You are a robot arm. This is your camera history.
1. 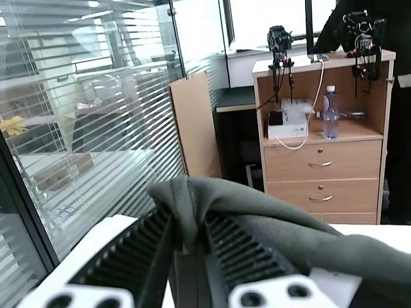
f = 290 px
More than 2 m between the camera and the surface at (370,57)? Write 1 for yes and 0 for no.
0
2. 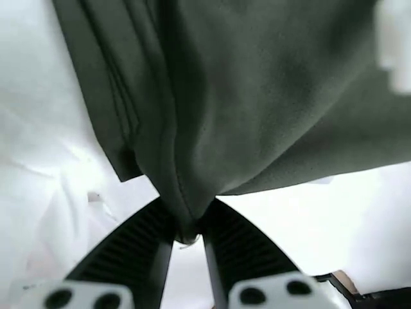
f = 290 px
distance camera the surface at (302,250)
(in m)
0.21
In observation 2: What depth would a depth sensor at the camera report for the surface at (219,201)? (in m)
0.12
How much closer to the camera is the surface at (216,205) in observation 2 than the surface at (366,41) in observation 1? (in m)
1.09
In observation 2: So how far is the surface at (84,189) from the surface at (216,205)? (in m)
0.07
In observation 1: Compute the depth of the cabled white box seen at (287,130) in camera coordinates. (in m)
1.42
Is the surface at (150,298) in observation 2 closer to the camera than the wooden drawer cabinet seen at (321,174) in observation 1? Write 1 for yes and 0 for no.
1
